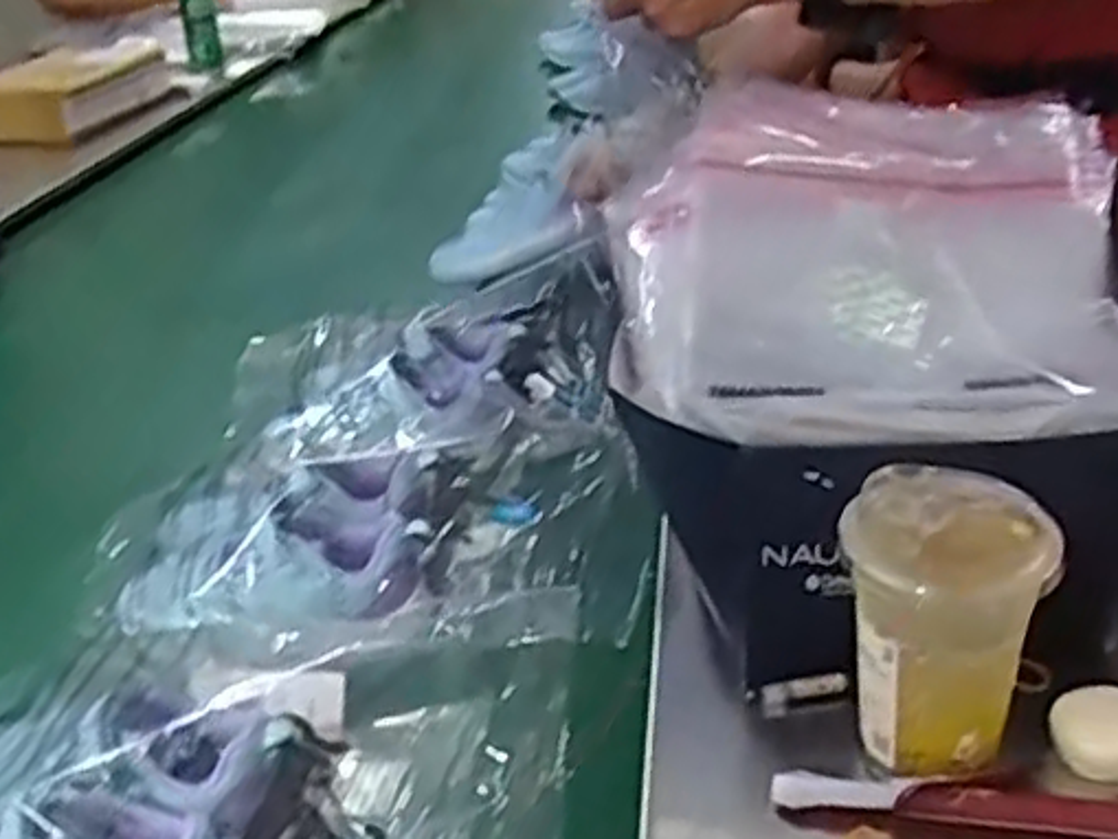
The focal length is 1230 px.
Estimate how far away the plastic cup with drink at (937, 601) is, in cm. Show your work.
Opposite edges: (949, 467), (949, 774)
Actual size ≈ 14.0 cm
Apparent size = 774 - 467 = 307 px
Distance = focal length * actual size / apparent size = 1230 * 14.0 / 307 = 56.1 cm
